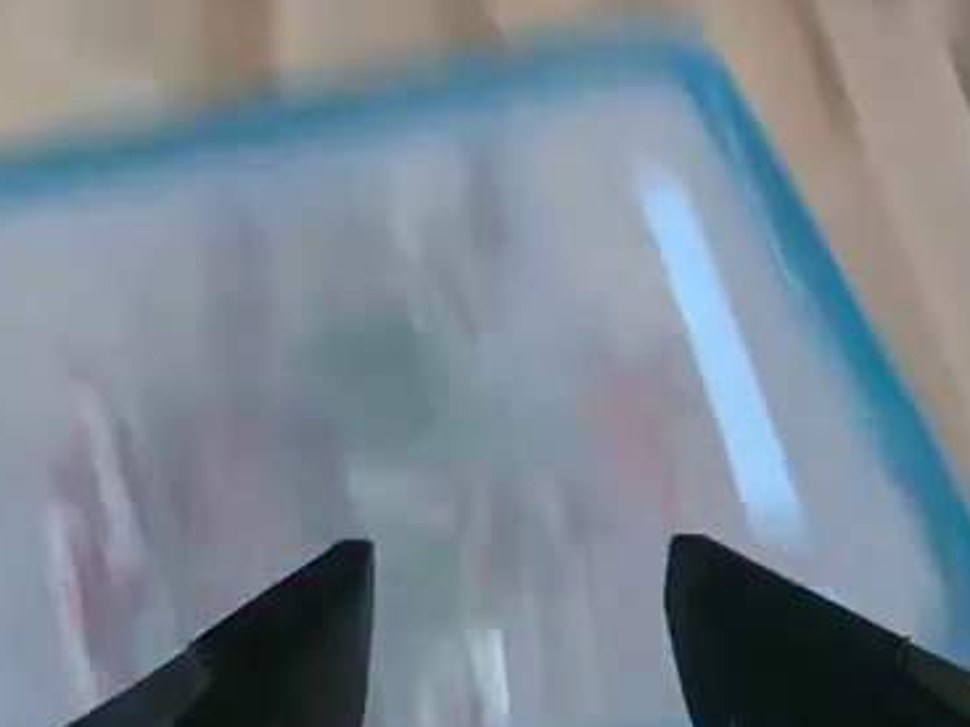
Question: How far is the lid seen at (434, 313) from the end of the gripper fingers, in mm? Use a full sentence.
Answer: The gap from the gripper tips to the lid is around 181 mm.

